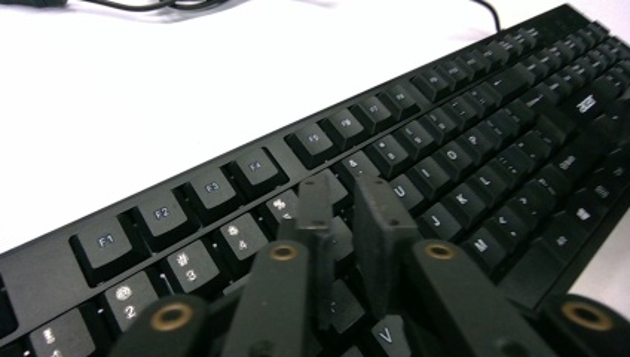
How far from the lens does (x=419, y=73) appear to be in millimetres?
184

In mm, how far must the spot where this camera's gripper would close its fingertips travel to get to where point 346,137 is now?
41

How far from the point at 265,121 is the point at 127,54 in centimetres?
8.6

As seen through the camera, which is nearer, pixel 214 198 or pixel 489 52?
pixel 214 198

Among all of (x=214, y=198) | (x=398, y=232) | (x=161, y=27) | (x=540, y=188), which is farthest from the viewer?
(x=161, y=27)

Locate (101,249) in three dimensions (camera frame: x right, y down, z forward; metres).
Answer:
(-0.068, 0.022, 0.102)

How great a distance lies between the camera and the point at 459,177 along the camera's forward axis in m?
0.152

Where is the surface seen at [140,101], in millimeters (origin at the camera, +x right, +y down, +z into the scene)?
(-88, -39, 162)

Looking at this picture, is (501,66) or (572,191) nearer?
(572,191)

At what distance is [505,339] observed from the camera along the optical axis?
0.046m

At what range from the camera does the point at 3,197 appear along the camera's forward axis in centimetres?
12.6

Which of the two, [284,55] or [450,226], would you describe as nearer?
[450,226]

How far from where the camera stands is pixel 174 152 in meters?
0.151

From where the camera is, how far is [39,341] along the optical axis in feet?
0.290

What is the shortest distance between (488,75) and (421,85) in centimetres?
5.6

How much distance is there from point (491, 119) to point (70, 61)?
0.736ft

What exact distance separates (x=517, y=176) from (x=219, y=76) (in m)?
0.165

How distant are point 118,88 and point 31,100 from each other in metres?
0.036

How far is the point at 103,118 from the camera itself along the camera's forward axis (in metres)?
0.153

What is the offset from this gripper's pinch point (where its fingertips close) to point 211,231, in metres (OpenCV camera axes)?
(-0.046, 0.011, 0.002)

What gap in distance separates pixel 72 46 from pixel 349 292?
18.9 cm

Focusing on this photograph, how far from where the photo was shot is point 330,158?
14.3 cm

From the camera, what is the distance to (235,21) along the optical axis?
0.209 meters

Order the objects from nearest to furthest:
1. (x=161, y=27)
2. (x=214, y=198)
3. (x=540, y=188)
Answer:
1. (x=214, y=198)
2. (x=540, y=188)
3. (x=161, y=27)

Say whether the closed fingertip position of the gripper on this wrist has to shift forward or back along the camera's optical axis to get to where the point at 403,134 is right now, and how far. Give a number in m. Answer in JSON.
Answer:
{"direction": "forward", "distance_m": 0.041}

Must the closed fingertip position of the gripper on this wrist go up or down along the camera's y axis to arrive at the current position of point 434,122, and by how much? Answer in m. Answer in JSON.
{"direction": "up", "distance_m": 0.036}

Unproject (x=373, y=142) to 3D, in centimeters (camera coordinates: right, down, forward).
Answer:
(2.7, -1.7, 15.1)
